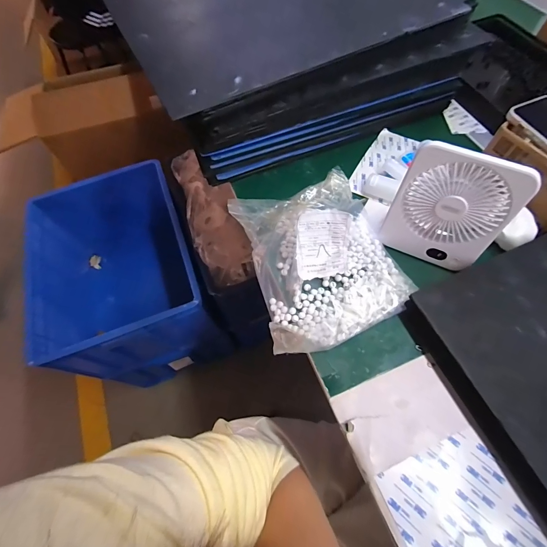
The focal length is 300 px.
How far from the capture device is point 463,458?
33.5 centimetres

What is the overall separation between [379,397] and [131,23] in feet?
2.111

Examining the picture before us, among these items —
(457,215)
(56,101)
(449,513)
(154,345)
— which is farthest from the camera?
(56,101)

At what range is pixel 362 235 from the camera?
455mm

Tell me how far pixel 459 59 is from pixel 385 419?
0.566 metres

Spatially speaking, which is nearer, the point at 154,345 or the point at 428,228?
the point at 428,228

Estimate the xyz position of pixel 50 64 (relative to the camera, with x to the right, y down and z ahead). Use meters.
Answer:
(-1.555, -1.454, 2.111)

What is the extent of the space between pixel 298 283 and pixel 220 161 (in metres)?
0.245

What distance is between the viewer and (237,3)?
53.8cm

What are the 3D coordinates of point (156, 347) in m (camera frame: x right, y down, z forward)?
(-0.322, 0.206, 0.834)

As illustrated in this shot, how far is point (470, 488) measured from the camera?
1.059 feet

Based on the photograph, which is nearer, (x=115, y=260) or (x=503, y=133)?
(x=503, y=133)

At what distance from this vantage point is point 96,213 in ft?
3.359

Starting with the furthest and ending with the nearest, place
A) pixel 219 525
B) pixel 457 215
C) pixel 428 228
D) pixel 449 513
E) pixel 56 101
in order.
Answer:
pixel 56 101
pixel 428 228
pixel 457 215
pixel 449 513
pixel 219 525

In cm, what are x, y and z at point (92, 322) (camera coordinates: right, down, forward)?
(-69.4, 18.7, 115.7)

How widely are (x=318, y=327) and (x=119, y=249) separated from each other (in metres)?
0.988

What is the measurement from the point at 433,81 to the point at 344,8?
0.191 meters

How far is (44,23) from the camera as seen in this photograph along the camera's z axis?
184.7 centimetres

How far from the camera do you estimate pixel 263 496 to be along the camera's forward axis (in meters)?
0.267

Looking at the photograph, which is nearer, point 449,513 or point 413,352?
point 449,513

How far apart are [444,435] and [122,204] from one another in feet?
3.580

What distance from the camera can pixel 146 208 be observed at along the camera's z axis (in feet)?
3.565

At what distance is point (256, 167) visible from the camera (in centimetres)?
53.1
